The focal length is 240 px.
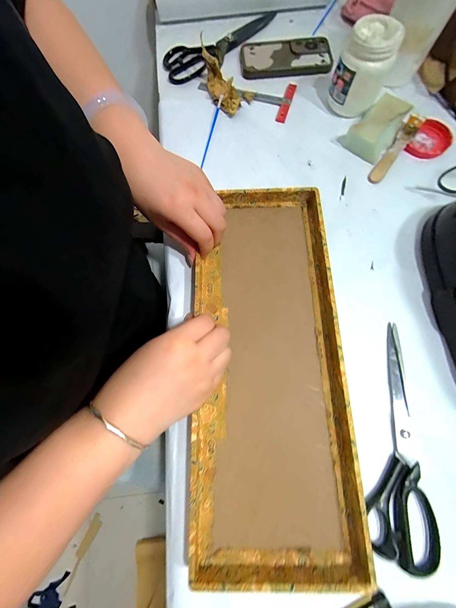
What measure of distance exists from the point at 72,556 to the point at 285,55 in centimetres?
153.6

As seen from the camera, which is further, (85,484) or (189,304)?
(189,304)

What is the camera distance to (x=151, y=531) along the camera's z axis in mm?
840

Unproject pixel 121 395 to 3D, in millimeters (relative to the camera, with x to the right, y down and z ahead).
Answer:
(-92, 79, 205)

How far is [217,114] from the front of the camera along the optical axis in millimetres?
410

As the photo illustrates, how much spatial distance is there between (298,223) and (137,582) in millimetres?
1209

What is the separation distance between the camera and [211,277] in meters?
0.327

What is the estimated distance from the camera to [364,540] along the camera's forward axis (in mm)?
225

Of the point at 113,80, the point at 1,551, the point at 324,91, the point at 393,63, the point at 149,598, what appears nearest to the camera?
the point at 1,551

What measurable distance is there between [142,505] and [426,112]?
1.333 meters

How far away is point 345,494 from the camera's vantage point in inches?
9.88

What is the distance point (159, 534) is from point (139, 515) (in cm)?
9.3

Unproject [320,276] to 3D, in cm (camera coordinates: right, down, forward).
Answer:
(12.3, -3.6, 31.4)

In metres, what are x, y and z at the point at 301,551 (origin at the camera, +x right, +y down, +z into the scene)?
(0.074, 0.250, 0.240)

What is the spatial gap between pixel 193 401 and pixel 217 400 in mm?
66

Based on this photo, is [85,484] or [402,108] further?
[402,108]

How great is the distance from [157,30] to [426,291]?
2.274 feet

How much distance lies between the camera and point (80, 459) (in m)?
0.181

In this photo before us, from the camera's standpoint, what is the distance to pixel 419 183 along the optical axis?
355 millimetres

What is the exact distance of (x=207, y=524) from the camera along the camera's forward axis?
24.8 centimetres

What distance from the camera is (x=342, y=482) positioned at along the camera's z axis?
10.05 inches

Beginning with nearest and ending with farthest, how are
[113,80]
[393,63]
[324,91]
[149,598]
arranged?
1. [113,80]
2. [393,63]
3. [324,91]
4. [149,598]

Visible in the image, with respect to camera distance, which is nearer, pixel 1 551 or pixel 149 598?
pixel 1 551
